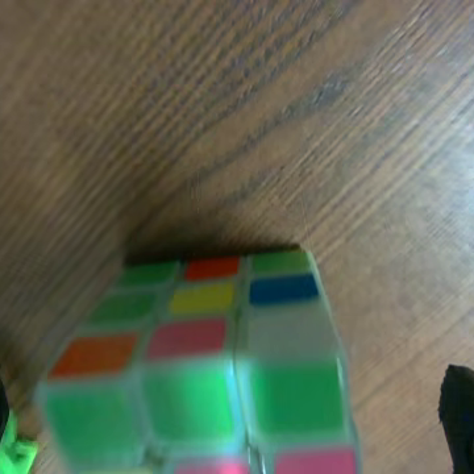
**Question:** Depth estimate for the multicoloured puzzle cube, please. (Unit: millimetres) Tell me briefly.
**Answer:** Looks like 77 millimetres.

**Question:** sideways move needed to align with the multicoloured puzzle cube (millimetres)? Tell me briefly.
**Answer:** My estimate is 3 millimetres left.

